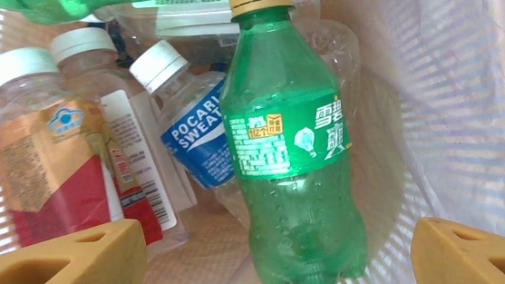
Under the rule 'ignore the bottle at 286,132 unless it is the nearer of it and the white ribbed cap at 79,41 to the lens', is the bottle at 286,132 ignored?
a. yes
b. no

b

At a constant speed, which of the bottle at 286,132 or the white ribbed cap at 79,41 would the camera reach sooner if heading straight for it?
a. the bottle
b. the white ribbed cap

a

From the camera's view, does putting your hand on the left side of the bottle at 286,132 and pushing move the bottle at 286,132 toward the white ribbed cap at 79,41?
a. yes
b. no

b

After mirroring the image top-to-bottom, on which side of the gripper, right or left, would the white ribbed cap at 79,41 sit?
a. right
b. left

b

